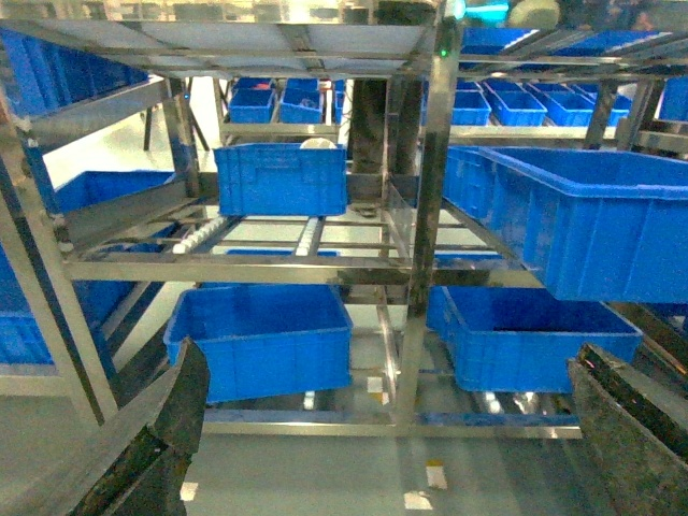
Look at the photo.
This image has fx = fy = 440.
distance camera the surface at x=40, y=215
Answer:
The surface at x=40, y=215 sits about 28.8 inches away.
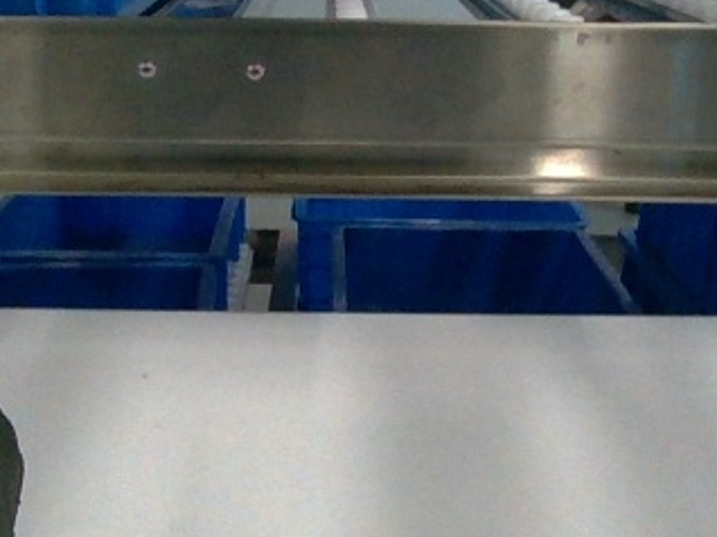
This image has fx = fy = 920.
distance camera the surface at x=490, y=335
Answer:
The surface at x=490, y=335 sits about 22.1 inches away.
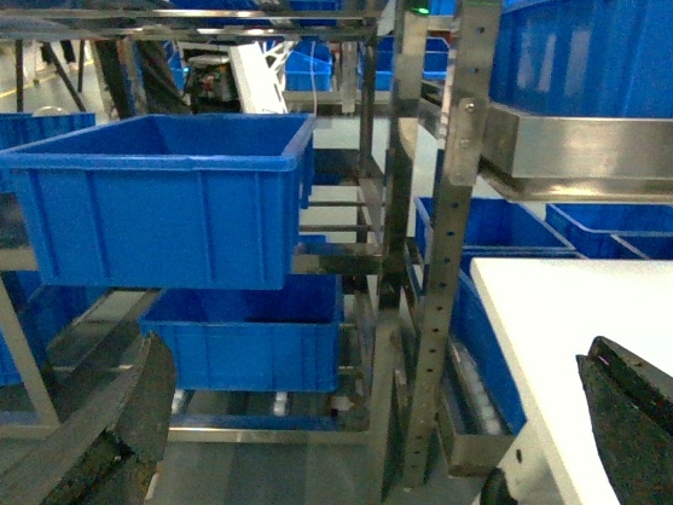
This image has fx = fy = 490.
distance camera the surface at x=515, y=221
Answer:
The surface at x=515, y=221 sits about 61.8 inches away.
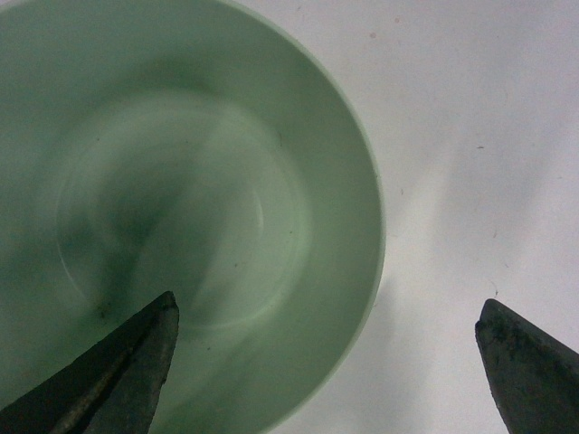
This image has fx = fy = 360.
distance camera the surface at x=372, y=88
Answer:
The surface at x=372, y=88 sits about 5.5 inches away.
